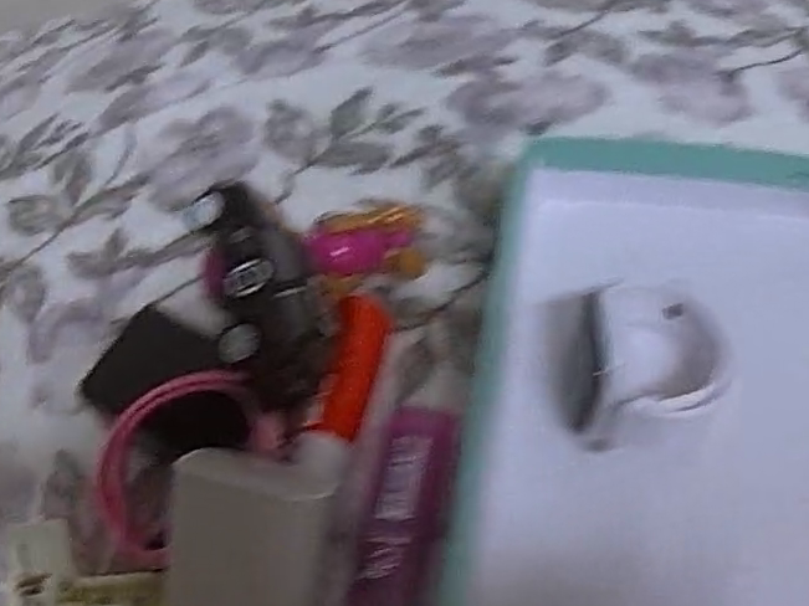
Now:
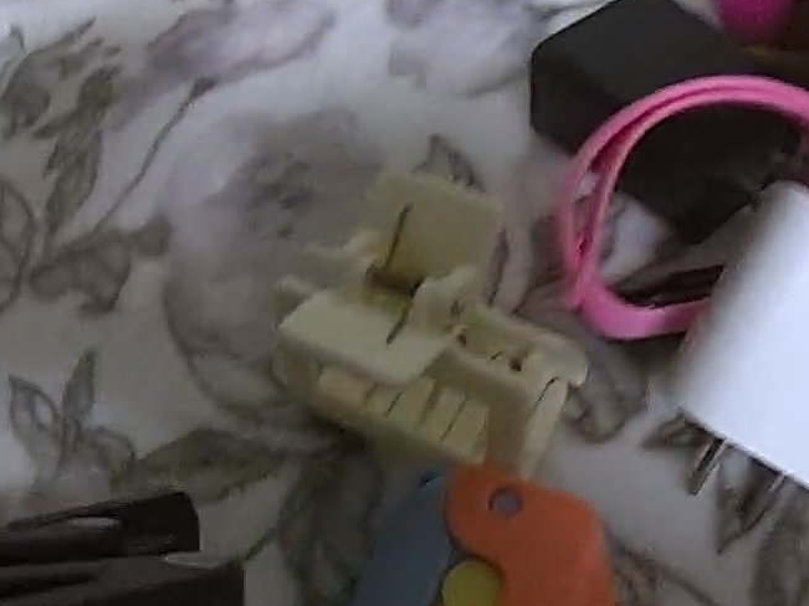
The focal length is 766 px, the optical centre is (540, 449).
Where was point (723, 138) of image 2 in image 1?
[187, 417]
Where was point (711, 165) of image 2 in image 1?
[184, 438]
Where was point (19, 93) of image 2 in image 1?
out of view
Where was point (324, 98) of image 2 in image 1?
out of view
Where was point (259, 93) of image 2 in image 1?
out of view
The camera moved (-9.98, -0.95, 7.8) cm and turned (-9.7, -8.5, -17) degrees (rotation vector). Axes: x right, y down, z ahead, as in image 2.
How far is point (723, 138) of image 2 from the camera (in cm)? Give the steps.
Match in image 1: (187, 417)
Lens distortion: too large to triangulate
Depth: about 14.4 cm
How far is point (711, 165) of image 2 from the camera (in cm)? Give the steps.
Match in image 1: (184, 438)
Lens distortion: too large to triangulate
Depth: about 14.5 cm
